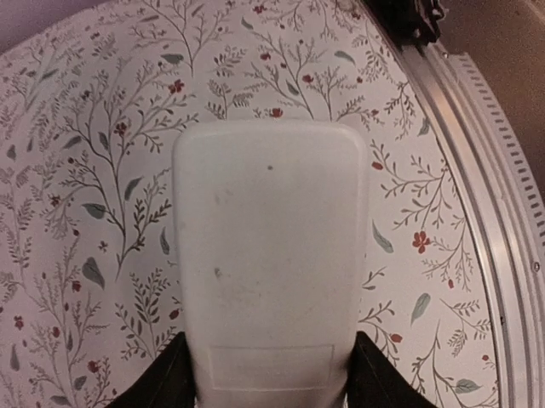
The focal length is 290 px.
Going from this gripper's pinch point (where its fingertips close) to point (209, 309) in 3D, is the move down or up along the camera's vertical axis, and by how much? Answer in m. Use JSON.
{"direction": "up", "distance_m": 0.022}

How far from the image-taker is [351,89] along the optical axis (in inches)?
11.10

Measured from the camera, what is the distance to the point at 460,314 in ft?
0.681

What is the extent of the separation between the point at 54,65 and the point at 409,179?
1.620 ft

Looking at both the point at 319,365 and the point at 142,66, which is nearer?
the point at 319,365

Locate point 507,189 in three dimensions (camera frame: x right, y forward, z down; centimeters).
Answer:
(25.6, 24.2, -1.1)

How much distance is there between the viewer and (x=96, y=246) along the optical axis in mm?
236

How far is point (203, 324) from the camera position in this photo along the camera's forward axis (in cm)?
7.5

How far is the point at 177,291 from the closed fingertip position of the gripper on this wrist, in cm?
15.3

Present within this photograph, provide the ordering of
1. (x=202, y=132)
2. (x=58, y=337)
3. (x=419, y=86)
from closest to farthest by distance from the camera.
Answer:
(x=202, y=132) → (x=58, y=337) → (x=419, y=86)

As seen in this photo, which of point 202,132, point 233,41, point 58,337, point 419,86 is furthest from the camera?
point 233,41

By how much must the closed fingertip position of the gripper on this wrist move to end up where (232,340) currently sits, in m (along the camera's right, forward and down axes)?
(-0.011, -0.017, -0.013)

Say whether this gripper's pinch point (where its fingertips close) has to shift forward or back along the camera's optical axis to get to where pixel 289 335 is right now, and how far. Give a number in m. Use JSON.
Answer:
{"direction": "back", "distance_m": 0.017}

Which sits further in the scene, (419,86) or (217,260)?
(419,86)

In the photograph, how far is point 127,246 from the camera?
23.6 centimetres

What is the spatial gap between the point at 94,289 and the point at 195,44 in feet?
0.960

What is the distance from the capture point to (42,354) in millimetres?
201

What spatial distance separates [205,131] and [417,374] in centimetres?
25.1

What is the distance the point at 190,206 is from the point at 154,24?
0.383 meters

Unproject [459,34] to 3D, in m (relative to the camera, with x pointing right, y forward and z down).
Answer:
(0.279, 0.317, -0.243)

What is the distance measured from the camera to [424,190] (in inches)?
9.65

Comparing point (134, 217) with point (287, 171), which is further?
point (134, 217)

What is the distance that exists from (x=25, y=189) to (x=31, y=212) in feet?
0.112

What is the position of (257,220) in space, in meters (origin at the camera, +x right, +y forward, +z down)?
(-0.003, 0.072, 0.005)

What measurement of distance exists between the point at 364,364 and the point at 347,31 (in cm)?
36.0

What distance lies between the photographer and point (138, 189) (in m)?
0.253

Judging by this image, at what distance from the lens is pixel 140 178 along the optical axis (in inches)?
10.09
